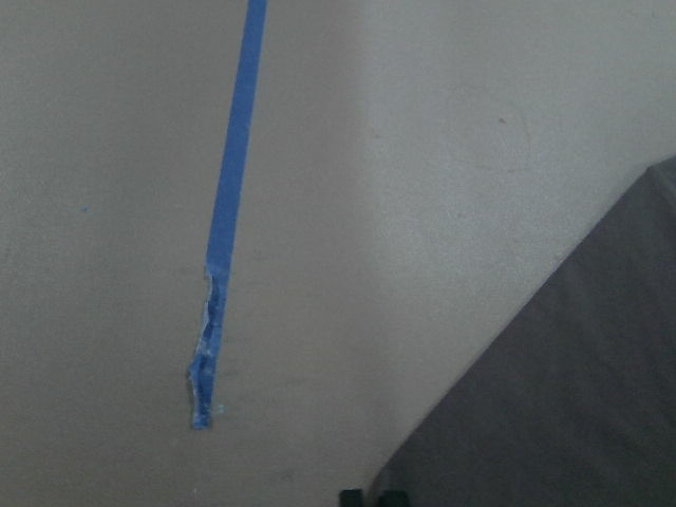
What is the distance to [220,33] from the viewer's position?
0.244m

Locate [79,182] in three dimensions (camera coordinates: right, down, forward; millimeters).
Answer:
(-107, -31, 203)

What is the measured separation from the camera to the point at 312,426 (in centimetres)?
16.8

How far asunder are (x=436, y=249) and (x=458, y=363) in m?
0.047

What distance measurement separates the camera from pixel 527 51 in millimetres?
252

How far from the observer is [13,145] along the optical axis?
20.9cm

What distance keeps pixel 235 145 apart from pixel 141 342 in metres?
0.093

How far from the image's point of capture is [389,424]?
0.559 ft

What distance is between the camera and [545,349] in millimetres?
186

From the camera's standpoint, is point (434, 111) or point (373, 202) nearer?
point (373, 202)

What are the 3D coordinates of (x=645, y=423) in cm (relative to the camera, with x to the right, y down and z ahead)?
(11.1, 6.0, 17.6)

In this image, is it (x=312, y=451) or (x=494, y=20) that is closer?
(x=312, y=451)

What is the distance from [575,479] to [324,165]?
152 mm

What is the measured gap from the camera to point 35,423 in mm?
163

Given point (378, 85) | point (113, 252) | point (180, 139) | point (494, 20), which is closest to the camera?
point (113, 252)

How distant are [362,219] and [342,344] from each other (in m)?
0.054

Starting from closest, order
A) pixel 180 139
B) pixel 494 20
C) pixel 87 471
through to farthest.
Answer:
pixel 87 471, pixel 180 139, pixel 494 20

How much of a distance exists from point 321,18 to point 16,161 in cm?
15.8

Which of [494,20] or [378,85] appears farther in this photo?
[494,20]

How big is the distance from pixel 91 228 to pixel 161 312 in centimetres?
4.7

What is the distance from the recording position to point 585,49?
0.839 feet

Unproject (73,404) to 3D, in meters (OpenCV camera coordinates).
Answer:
(-0.090, 0.050, 0.166)

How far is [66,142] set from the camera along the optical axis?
0.211m
